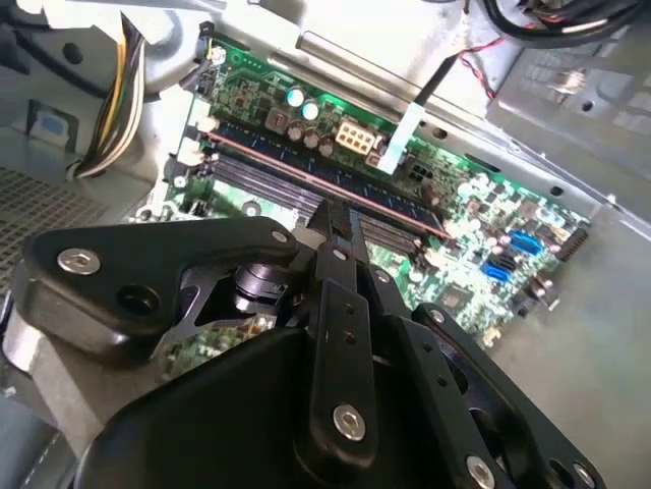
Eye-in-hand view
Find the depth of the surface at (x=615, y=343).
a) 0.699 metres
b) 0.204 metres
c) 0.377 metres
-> b
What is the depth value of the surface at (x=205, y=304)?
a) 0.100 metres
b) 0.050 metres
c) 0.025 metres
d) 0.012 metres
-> a
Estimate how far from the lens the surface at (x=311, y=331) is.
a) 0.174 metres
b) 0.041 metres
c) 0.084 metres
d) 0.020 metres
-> c
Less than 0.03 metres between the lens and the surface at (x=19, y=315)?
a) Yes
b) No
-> b
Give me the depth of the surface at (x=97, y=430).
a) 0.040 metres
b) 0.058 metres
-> b
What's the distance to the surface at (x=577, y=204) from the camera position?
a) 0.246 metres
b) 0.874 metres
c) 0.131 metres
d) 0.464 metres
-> a
